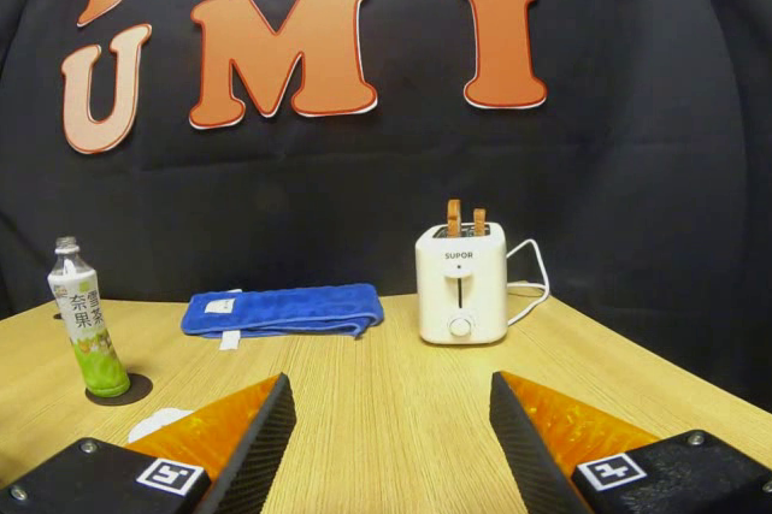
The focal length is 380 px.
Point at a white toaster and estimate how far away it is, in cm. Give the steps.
Location: (460, 264)
Endpoints: (417, 284), (506, 283)
Size in the image = √((506 − 417)² + (284 − 283)²) = 89 px
Real size ≈ 11.7 cm
Depth = focal length × real size / size in the image = 380 × 11.7 / 89 = 50.0 cm
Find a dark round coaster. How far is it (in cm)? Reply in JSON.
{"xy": [139, 387], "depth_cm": 35.3}
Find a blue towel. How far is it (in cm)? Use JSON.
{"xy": [316, 308], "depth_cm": 63.1}
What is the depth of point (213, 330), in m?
0.560
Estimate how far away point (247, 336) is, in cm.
56.1
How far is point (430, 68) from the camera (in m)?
0.662
